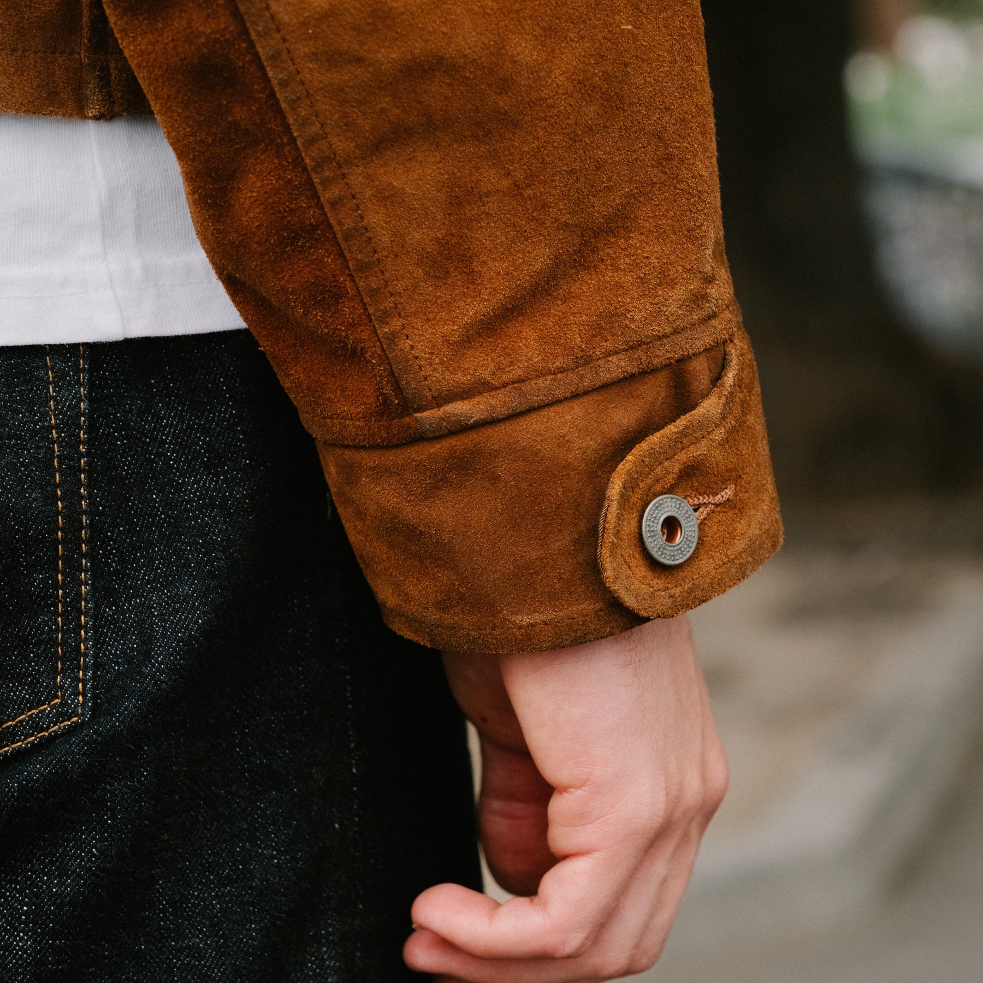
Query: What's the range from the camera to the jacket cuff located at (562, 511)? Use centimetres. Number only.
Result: 43.1
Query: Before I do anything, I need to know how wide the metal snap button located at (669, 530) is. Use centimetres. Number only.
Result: 1.8
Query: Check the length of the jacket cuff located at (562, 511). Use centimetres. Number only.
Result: 10.4
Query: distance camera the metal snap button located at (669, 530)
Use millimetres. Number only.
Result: 445
